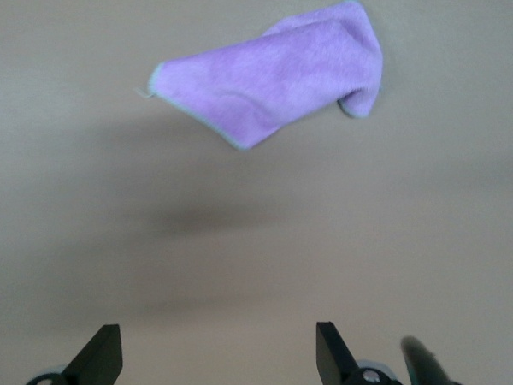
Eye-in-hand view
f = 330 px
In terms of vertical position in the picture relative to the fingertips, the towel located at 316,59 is further up.
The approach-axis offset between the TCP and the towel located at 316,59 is 18 cm.
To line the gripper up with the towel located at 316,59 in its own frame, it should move 9 cm right and 18 cm up.
